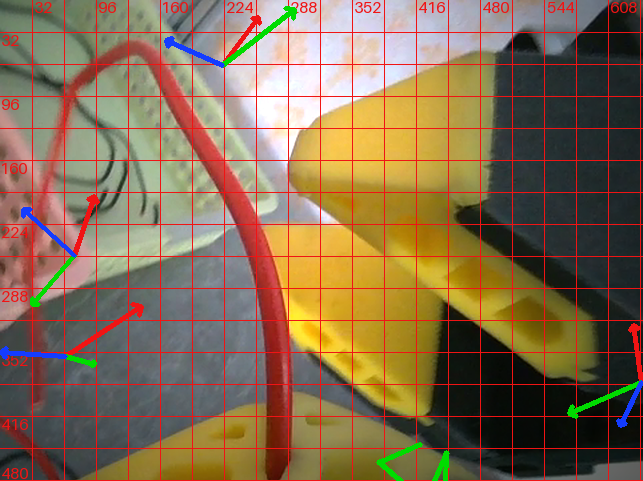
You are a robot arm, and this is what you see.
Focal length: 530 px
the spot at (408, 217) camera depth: 9.2 cm
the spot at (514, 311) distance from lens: 9.4 cm
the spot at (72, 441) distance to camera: 28.7 cm
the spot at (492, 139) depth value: 8.5 cm
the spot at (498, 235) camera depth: 8.0 cm
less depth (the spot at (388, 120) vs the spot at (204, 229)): the spot at (388, 120)
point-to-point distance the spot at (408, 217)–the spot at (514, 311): 2.5 cm
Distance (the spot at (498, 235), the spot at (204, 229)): 28.8 cm
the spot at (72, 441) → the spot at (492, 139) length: 29.3 cm
